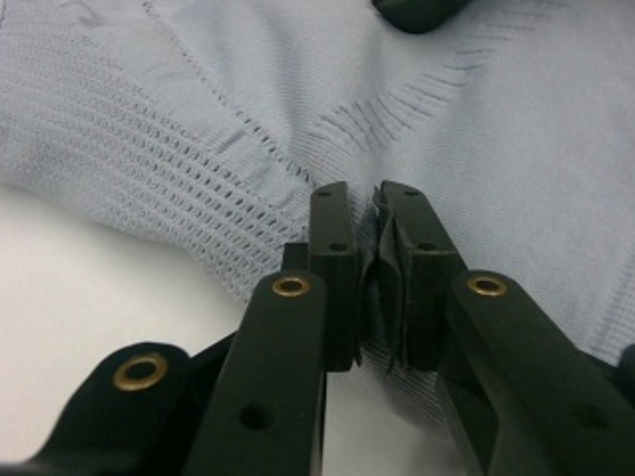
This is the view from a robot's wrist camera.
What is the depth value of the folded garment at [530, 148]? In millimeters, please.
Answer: Its depth is about 108 millimeters.
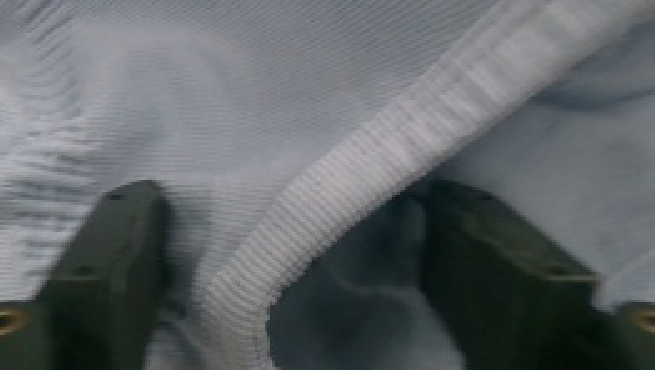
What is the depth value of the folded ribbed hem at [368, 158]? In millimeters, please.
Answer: Its depth is about 81 millimeters.
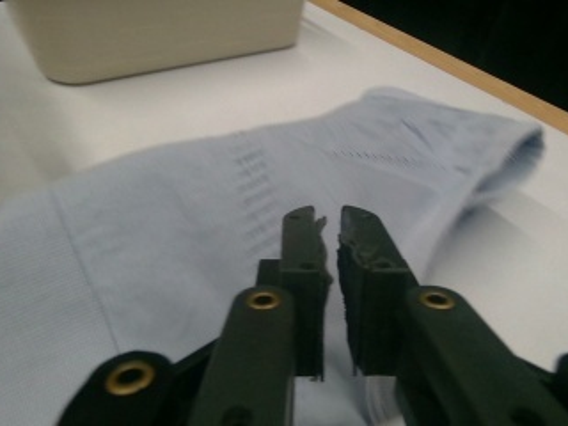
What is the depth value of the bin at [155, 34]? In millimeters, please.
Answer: Its depth is about 316 millimeters.
